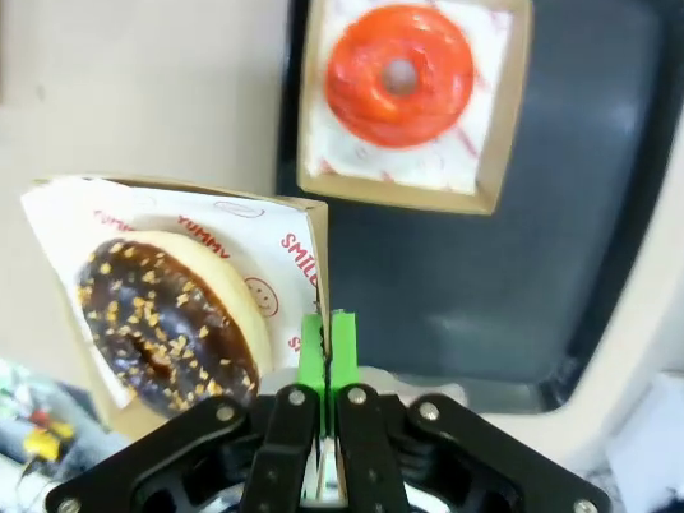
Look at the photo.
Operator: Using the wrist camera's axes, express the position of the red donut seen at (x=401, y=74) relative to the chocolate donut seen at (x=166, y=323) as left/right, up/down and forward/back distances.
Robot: Right: 101 millimeters; up: 121 millimeters; forward: 119 millimeters
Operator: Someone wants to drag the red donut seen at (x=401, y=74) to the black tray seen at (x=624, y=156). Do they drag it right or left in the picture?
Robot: Right
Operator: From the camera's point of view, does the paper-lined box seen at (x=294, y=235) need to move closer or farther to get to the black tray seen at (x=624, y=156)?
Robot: Farther
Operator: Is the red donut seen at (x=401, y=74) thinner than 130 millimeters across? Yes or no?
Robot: Yes
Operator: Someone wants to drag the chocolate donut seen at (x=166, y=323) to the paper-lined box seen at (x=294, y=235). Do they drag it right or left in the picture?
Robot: Right
